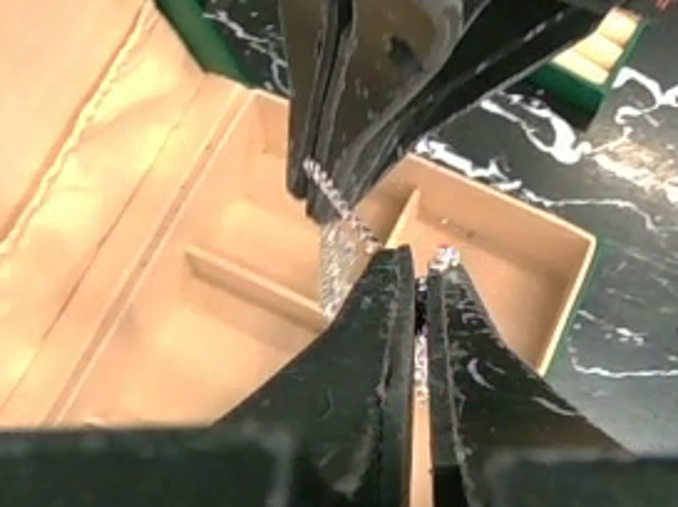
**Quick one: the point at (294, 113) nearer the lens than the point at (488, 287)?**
yes

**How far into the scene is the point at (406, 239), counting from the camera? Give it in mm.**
455

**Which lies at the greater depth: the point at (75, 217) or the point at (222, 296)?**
point at (222, 296)

